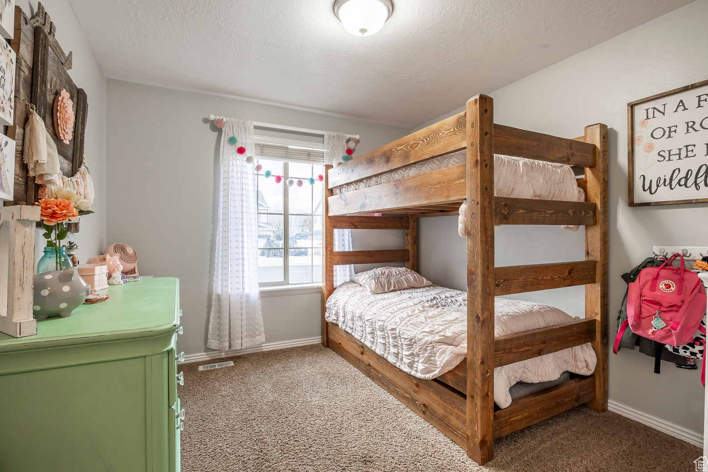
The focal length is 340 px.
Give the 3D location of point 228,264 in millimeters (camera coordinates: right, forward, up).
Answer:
(-1171, 3157, -265)

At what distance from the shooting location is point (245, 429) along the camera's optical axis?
6.75ft

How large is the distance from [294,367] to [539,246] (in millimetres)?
2292

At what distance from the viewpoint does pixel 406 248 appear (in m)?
3.98

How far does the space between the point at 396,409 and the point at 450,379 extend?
55cm

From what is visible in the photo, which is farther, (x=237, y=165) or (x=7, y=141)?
(x=237, y=165)

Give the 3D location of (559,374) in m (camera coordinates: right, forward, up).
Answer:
(1.23, 2.04, -0.84)

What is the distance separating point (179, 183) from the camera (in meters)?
3.10

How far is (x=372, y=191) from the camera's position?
2.62 metres

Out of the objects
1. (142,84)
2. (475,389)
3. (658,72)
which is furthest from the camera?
(142,84)

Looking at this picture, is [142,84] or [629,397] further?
[142,84]

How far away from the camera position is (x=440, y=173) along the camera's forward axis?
1.97 metres

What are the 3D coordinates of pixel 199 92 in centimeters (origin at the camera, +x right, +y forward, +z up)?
(-143, 315, 133)

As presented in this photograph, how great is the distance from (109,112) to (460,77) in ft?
9.68

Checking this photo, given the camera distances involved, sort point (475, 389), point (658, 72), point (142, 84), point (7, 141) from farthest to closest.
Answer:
point (142, 84) > point (658, 72) > point (475, 389) > point (7, 141)

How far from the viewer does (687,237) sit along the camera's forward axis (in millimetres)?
1927

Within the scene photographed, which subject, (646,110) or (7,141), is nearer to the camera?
(7,141)

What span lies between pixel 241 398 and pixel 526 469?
183 cm

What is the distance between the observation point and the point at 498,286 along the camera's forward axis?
1.79 m

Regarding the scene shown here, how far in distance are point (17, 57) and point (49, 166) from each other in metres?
0.40

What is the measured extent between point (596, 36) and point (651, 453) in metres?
2.49

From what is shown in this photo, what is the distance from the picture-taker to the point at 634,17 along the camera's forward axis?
2.03 meters

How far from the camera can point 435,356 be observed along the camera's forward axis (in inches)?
75.5
